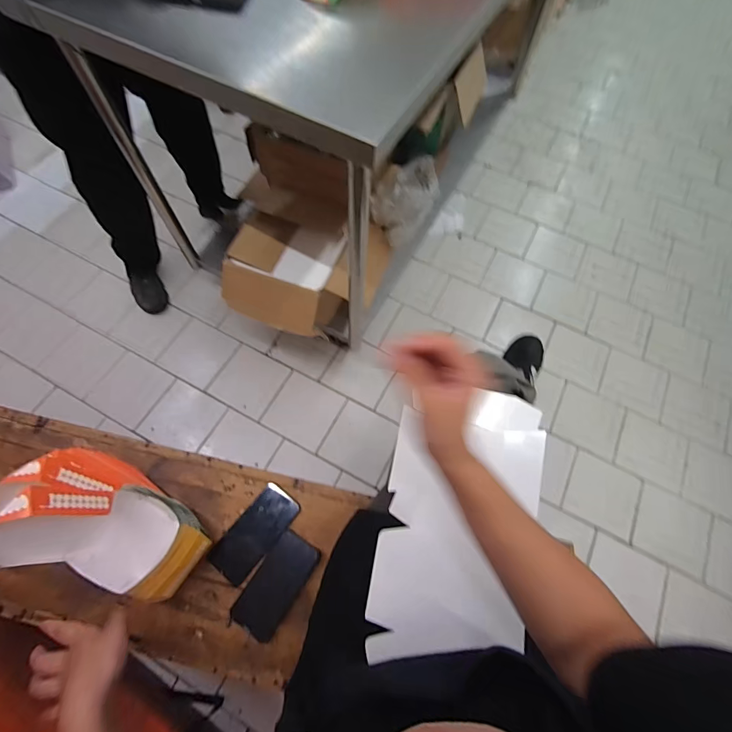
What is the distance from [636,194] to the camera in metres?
1.68

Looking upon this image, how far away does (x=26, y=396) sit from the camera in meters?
1.17

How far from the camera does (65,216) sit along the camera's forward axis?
154.1 centimetres

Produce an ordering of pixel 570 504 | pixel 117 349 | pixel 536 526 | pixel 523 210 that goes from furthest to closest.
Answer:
pixel 523 210, pixel 117 349, pixel 570 504, pixel 536 526

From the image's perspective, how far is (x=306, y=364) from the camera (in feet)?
4.22

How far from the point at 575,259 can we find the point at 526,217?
0.898 ft

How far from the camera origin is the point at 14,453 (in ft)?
2.32

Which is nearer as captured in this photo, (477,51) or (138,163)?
(138,163)

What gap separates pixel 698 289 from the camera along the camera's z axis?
1452 mm

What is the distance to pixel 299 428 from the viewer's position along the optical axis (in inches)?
47.22

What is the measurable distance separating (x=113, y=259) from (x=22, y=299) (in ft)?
1.10

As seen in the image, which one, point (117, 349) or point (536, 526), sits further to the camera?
point (117, 349)

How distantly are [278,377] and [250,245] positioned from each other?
1.400 feet

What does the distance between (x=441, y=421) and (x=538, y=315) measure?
1250 mm

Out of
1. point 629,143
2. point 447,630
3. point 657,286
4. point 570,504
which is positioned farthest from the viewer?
point 629,143

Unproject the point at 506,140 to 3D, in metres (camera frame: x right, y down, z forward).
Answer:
(0.650, -1.049, 1.786)

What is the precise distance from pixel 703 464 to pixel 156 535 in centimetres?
148.7

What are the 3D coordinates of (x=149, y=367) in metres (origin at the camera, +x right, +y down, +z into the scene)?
(-0.716, 0.004, 1.273)

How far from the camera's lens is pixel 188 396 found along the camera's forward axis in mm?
1242

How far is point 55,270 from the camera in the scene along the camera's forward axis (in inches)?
55.90

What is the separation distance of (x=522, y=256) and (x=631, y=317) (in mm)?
446

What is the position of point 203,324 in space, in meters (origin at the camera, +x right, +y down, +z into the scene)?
(-0.564, -0.145, 1.339)

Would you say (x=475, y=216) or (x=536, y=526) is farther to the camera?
(x=475, y=216)
